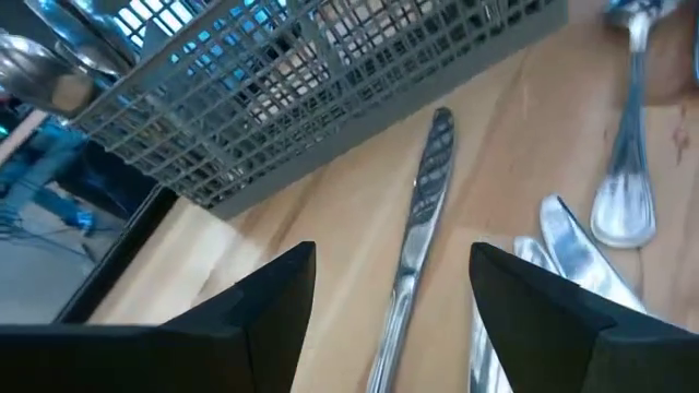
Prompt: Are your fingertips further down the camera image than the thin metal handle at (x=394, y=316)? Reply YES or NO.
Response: NO.

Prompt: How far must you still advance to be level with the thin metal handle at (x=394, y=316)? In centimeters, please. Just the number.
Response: 5.7

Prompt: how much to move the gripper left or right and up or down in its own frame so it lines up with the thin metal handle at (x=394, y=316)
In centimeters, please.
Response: right 1.2, down 6.5

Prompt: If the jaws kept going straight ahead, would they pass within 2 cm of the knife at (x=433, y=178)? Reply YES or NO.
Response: NO.

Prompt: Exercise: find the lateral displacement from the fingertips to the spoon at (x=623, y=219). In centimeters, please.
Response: right 11.0

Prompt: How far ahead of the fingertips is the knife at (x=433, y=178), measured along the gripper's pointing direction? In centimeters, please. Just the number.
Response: 11.9

